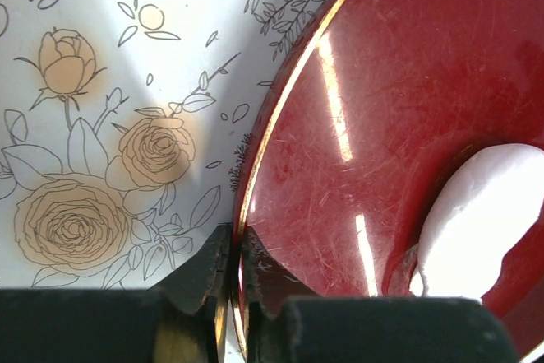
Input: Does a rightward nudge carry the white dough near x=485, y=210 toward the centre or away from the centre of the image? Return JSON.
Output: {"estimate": "away from the centre"}
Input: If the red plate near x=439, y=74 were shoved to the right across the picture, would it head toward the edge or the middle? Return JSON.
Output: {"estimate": "the edge"}
